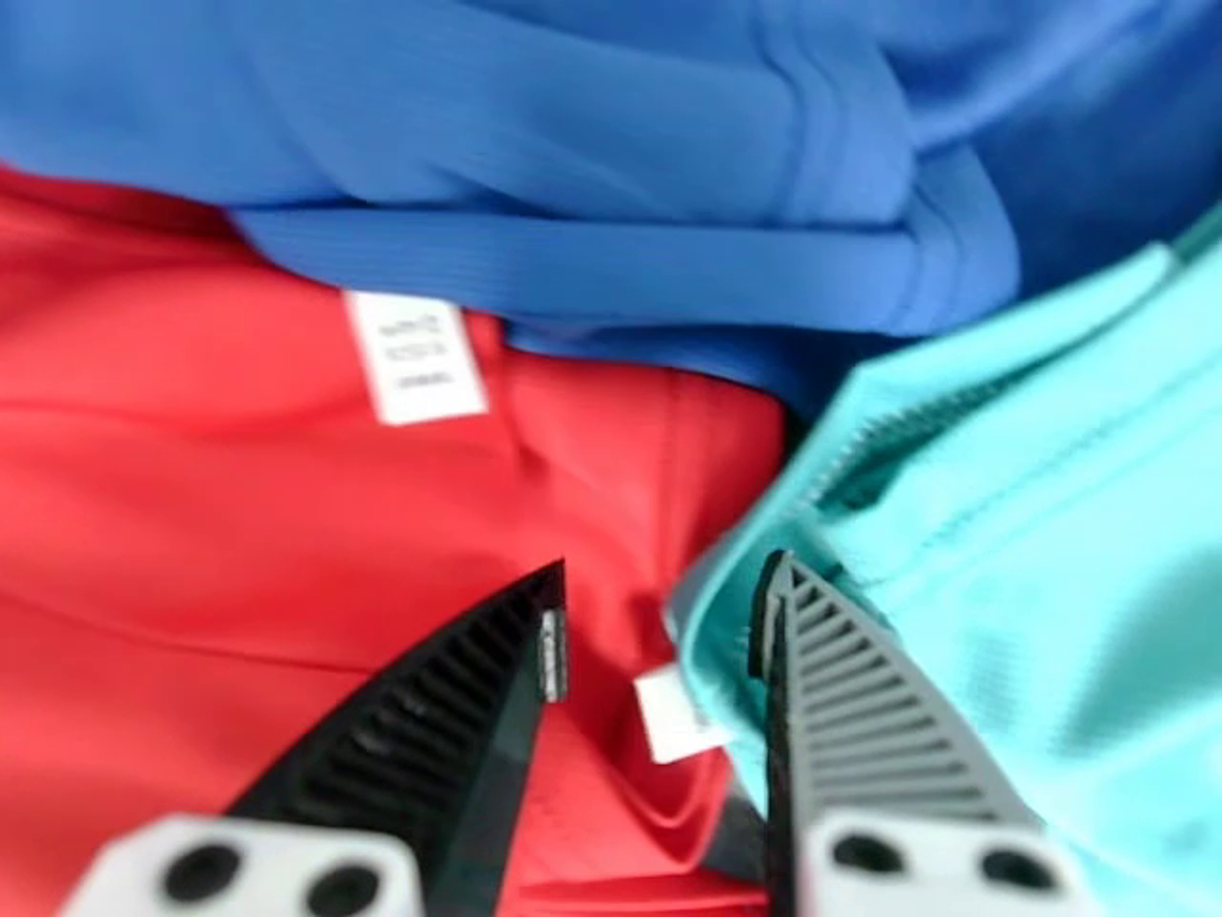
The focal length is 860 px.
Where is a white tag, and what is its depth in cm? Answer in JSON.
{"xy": [417, 358], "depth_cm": 10.8}
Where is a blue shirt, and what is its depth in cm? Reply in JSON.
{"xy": [573, 153], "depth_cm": 9.7}
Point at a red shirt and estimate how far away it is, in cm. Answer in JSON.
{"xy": [249, 572], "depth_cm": 12.4}
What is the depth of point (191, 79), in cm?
9.5
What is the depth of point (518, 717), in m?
0.106
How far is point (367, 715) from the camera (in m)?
0.093
